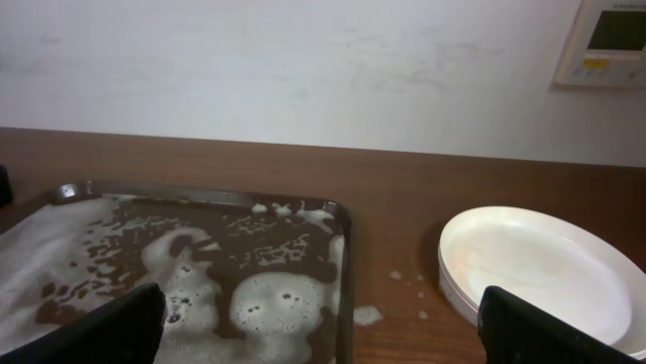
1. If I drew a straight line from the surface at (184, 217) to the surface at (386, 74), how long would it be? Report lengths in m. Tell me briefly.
~0.395 m
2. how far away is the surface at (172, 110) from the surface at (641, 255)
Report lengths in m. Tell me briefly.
0.738 m or so.
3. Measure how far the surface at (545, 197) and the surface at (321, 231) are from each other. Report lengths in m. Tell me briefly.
About 0.351 m, straight-line.
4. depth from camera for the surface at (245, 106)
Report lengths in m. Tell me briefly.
About 0.611 m.
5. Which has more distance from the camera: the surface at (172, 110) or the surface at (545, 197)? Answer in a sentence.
I think the surface at (172, 110).
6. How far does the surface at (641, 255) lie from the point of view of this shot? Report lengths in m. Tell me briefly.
Around 0.379 m.
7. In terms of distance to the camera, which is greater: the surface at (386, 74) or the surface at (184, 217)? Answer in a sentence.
The surface at (386, 74), it's more distant.
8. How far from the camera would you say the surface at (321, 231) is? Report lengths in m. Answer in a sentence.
Its depth is about 0.397 m.
